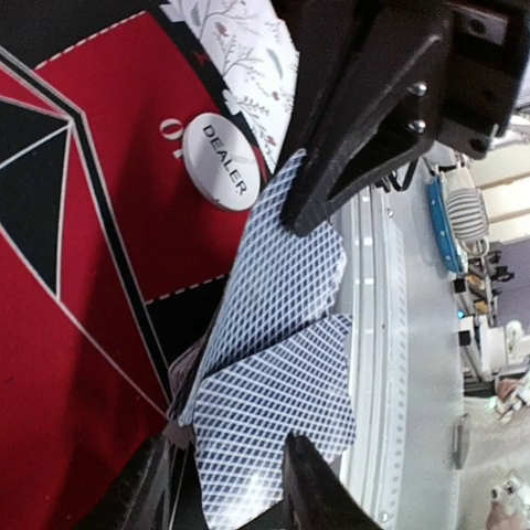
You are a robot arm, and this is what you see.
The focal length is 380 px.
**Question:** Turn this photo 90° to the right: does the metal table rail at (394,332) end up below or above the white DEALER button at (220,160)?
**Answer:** Below.

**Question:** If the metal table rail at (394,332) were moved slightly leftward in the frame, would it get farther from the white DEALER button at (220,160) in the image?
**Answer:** No.

